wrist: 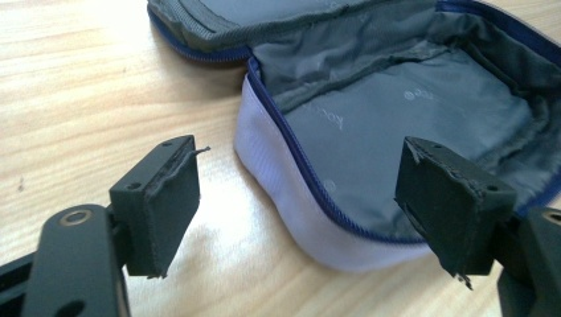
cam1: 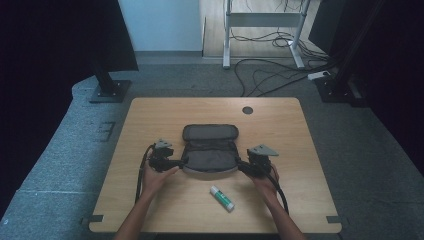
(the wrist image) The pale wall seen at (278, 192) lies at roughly 13.0 cm from the camera.
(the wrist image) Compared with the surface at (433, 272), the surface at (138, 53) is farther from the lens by 3.2 cm.
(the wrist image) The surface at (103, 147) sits 14.0 cm from the camera.
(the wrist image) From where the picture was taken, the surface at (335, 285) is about 13.0 cm away.
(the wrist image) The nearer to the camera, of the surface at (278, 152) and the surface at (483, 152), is the surface at (278, 152).
